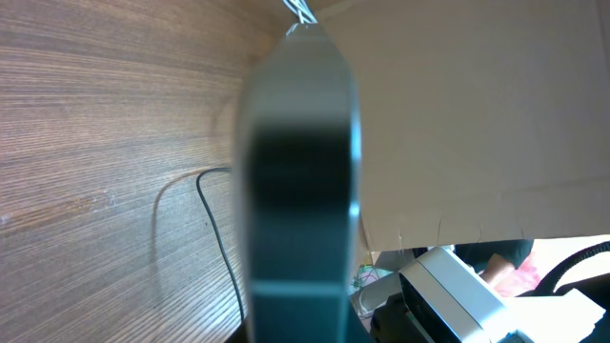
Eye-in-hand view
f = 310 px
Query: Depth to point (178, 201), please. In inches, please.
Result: 15.4 in
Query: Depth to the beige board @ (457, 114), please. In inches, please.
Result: 32.5 in
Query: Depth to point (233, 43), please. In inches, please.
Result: 21.8 in
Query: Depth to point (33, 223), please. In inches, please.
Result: 10.2 in
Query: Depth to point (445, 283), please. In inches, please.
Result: 5.1 in
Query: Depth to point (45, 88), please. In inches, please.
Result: 11.1 in
